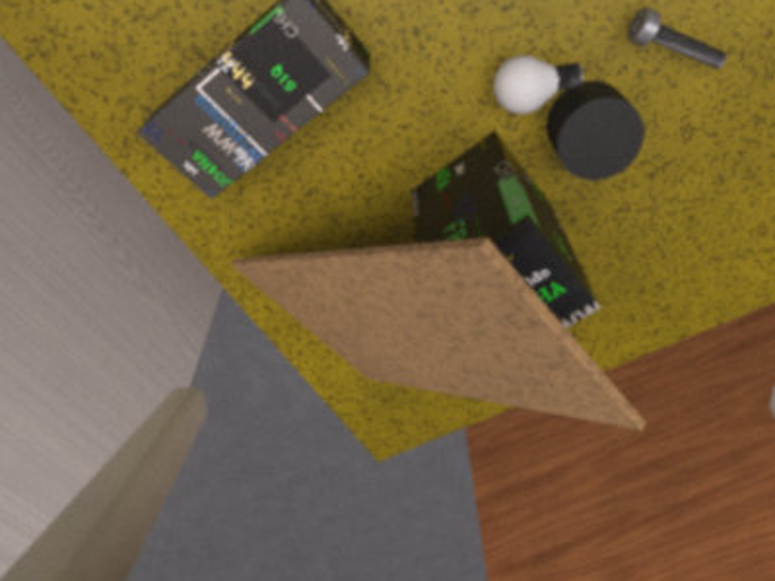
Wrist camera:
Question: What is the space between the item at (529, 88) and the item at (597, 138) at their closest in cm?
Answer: about 0.5 centimeters

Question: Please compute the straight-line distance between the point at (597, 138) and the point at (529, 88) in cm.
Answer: about 5.1 centimeters

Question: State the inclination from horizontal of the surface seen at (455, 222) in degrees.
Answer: about 90°

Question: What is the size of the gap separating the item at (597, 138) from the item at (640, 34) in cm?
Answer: about 2.6 centimeters

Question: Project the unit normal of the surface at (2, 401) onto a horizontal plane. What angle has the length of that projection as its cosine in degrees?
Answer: about 0°

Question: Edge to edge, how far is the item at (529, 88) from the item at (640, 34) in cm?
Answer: about 3.0 centimeters

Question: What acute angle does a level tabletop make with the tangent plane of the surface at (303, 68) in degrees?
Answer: about 0°

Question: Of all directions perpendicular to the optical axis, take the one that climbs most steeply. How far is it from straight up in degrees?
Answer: about 54°

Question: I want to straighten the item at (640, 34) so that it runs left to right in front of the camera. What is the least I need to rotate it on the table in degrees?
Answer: about 19°

